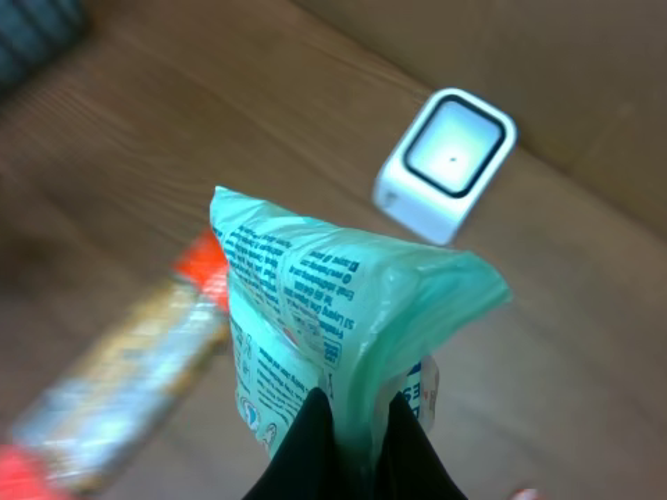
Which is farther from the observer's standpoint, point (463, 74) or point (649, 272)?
point (463, 74)

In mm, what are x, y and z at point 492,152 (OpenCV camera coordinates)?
(147, -90, 403)

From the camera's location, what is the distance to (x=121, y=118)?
21.53 inches

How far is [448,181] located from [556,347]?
190mm

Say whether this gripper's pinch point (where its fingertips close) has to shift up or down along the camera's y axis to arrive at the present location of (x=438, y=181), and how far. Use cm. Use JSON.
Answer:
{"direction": "up", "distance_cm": 9.8}

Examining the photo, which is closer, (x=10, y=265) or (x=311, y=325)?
(x=311, y=325)

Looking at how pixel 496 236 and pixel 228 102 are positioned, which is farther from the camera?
pixel 228 102

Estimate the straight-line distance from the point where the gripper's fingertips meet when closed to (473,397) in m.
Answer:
0.348

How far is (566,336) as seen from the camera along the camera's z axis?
41.7 centimetres

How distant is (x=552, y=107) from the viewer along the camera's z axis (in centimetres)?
43.0

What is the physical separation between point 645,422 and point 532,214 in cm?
22.1

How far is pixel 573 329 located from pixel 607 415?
8.1cm

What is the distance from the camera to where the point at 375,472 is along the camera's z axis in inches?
3.03

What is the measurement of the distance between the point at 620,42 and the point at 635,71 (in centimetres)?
2.8

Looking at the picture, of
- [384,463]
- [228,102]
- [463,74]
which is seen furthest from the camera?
[228,102]

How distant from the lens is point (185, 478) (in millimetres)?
401

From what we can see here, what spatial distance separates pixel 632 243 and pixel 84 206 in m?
0.587

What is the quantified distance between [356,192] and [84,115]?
1.118 ft

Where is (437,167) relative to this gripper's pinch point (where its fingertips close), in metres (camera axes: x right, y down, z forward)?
(0.091, -0.112, 0.321)

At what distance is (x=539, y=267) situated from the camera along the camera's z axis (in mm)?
444

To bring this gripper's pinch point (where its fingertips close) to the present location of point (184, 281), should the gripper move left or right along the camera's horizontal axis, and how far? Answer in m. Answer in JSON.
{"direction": "left", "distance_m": 0.146}

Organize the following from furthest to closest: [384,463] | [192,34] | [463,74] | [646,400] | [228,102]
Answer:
[192,34]
[228,102]
[463,74]
[646,400]
[384,463]

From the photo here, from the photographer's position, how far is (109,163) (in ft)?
1.726

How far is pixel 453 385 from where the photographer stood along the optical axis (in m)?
0.410

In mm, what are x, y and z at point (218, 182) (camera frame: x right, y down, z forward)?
(-125, -74, 506)

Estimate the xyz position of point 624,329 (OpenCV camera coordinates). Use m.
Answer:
(0.282, 0.077, 0.415)

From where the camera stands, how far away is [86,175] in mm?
522
